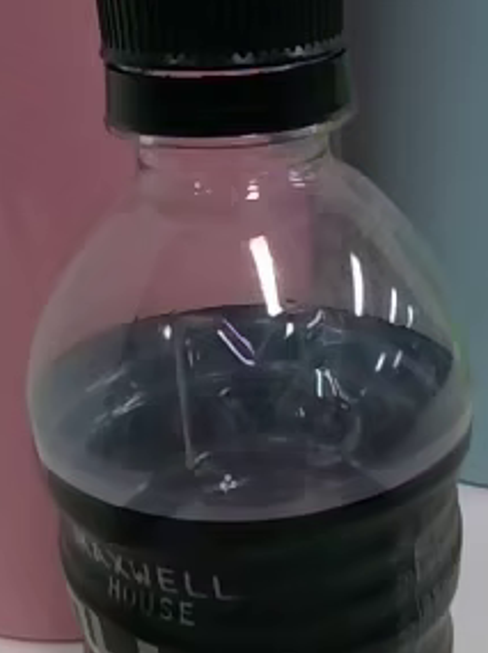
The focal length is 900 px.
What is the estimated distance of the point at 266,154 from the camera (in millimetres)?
116

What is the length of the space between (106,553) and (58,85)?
0.105m

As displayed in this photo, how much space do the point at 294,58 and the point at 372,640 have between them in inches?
3.12

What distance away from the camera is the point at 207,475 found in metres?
0.114

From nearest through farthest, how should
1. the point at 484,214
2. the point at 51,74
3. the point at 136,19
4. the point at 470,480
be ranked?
the point at 136,19, the point at 51,74, the point at 484,214, the point at 470,480

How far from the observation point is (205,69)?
110mm

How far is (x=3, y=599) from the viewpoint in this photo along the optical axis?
25.4cm

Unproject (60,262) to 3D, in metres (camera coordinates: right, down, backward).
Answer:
(-0.040, -0.013, -0.208)

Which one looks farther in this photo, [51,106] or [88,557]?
[51,106]

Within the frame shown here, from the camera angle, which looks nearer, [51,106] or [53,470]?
[53,470]

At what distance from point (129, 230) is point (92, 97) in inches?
3.04

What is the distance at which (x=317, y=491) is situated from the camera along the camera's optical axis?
0.114 m

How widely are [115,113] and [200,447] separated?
0.043 m

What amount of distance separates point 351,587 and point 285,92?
0.064 metres

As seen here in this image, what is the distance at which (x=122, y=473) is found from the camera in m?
0.118

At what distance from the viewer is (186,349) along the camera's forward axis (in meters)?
0.118

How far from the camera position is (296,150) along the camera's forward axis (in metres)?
0.117

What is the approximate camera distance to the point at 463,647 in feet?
0.804

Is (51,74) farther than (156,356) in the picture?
Yes

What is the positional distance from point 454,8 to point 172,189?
167 mm

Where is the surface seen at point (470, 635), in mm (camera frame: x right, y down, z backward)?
(66, 90, -250)

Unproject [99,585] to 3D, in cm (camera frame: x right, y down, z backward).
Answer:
(-2.1, 3.8, -13.0)

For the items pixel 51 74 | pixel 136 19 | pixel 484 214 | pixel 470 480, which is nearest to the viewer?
pixel 136 19
